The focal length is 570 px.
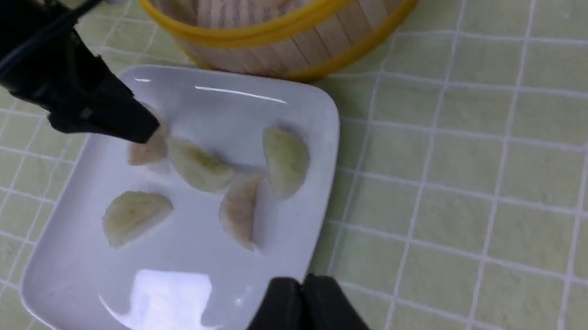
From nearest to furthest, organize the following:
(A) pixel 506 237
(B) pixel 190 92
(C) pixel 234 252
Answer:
1. (A) pixel 506 237
2. (C) pixel 234 252
3. (B) pixel 190 92

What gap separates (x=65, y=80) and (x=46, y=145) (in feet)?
0.744

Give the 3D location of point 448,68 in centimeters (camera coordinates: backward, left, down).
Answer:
(-40.9, -11.1, -6.9)

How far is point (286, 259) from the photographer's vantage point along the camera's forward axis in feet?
1.282

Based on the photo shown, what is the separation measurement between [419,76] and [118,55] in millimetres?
323

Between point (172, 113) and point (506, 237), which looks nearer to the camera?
point (506, 237)

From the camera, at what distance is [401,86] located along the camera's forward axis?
418mm

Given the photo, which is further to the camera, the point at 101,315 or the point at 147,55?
the point at 147,55

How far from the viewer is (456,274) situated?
352mm

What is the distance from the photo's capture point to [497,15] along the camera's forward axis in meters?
0.412

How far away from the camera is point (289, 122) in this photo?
43.6 cm

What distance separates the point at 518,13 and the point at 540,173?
0.123m

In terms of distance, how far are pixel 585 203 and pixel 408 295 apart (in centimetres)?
11.8

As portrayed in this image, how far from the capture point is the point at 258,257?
403mm

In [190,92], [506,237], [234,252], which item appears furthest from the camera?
[190,92]

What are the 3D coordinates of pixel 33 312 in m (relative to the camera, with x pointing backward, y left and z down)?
(-0.435, 0.201, 0.114)

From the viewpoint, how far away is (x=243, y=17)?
0.483m

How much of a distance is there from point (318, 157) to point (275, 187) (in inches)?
1.54

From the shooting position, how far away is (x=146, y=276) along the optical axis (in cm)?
44.1

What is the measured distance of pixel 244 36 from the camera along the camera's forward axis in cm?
41.5

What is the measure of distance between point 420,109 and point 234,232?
0.160m

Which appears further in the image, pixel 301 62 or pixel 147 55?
pixel 147 55

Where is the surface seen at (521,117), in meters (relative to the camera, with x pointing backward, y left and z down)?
(-0.376, -0.149, -0.031)
